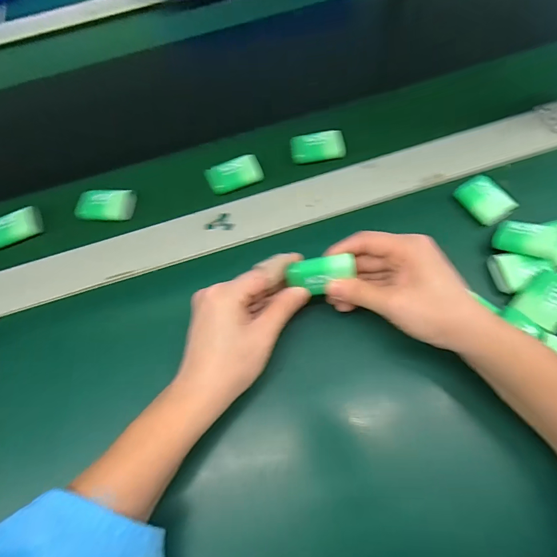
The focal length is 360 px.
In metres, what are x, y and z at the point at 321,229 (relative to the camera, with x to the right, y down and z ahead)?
(0.046, -0.052, 0.385)

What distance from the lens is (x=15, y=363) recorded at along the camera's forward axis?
33.2cm

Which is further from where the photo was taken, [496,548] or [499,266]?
[499,266]

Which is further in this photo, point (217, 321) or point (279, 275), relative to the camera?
point (279, 275)

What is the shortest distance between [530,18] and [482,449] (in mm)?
412

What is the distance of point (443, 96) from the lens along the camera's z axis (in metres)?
0.45

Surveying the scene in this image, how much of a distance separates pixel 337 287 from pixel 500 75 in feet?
1.09

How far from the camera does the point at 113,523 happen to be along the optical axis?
0.22m

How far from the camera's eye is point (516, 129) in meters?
0.39

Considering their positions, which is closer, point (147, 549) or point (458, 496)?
point (147, 549)

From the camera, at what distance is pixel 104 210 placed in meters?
0.39

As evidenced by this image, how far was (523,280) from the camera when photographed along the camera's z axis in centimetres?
30.6

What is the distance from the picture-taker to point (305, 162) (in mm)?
395

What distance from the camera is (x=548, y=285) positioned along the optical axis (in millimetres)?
294

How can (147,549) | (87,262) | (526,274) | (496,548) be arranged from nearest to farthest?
(147,549)
(496,548)
(526,274)
(87,262)

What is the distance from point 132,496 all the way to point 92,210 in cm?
28.4

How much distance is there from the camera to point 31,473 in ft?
1.07

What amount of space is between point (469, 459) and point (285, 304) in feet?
0.62

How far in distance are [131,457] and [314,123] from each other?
45.9 cm

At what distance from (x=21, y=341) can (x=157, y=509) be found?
20.4 centimetres

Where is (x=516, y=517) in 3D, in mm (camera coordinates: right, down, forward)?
(169, 169, 256)

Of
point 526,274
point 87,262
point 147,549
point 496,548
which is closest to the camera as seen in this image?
point 147,549

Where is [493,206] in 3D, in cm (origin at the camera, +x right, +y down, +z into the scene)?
(20.5, -6.8, 34.3)
